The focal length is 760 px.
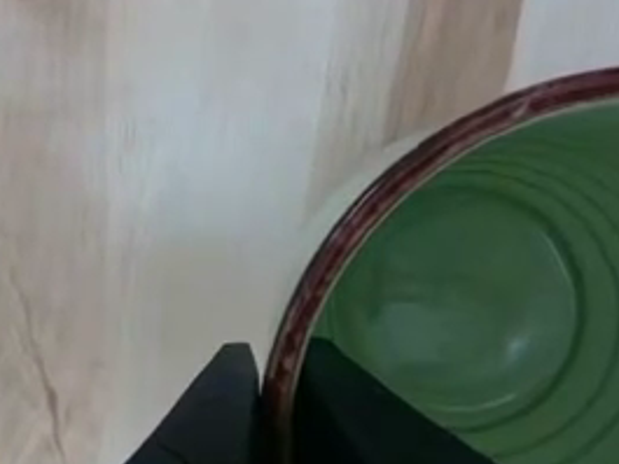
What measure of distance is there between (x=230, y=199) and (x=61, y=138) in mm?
47

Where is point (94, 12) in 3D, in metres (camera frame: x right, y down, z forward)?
(-0.055, -0.057, 0.190)

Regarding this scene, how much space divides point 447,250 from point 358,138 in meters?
0.04

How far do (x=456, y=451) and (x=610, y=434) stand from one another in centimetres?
9.0

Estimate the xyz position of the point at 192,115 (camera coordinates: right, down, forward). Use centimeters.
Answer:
(-3.0, -3.0, 19.2)

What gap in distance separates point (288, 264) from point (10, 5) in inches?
3.89

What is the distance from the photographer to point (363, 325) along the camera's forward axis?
0.17 meters

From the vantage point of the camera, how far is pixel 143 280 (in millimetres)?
195

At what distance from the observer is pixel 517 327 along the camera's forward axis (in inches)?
6.86

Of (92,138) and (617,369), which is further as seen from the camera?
(92,138)

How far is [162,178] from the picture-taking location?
0.634ft

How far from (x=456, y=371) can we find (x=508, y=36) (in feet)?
0.27

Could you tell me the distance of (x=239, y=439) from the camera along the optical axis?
7.4 cm

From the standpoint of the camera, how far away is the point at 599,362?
160 millimetres

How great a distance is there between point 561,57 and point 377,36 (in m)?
0.04

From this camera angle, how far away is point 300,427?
0.300 feet

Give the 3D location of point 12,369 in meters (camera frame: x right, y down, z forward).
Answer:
(-0.081, 0.037, 0.196)

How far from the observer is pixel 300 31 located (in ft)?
0.63

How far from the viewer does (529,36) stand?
0.19m

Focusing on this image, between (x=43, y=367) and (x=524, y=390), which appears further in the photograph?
(x=43, y=367)

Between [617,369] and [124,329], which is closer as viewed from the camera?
[617,369]
